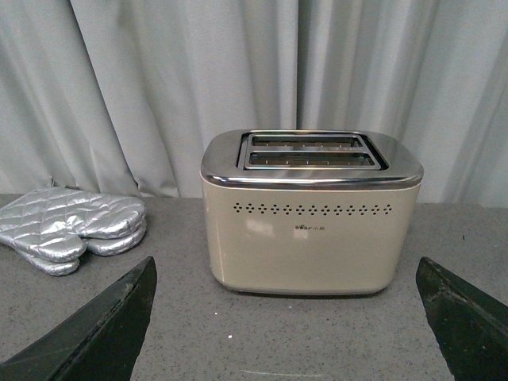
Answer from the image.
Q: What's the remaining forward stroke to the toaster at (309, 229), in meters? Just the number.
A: 0.207
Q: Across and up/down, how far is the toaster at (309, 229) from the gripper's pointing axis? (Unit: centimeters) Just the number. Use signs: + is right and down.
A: [+5.3, +13.9]
